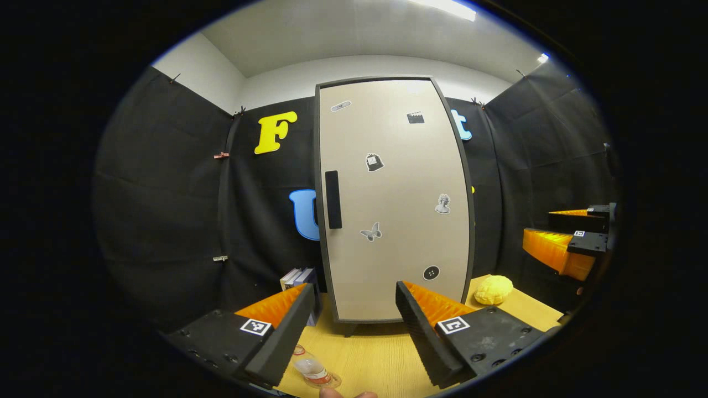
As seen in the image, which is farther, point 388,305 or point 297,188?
point 297,188

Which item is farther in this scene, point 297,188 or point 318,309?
point 297,188

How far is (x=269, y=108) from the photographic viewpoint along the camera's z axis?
99.1 cm

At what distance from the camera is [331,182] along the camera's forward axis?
1.293 feet

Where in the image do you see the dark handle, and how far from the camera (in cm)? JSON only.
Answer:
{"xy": [333, 199], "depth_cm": 39.4}

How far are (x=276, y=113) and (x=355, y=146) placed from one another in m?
0.92

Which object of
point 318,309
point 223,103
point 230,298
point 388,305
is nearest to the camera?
point 388,305

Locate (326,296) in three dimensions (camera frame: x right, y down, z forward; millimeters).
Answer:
(-136, 554, 781)

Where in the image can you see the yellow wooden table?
[365,359]

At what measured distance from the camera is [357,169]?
0.42m

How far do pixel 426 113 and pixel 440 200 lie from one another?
0.27 m

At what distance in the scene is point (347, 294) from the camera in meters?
0.41

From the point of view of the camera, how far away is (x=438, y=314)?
0.08 metres

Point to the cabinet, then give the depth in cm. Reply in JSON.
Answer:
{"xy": [394, 199], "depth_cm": 39.9}

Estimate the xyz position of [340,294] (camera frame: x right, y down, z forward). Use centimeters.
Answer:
(-3.3, 28.7, 41.4)

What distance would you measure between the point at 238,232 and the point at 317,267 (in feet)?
1.77

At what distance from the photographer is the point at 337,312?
1.356 ft

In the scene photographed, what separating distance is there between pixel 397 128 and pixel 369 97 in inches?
5.74

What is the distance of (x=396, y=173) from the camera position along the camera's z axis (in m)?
0.40

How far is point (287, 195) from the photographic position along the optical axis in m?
0.91

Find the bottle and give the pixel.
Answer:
[314,371]
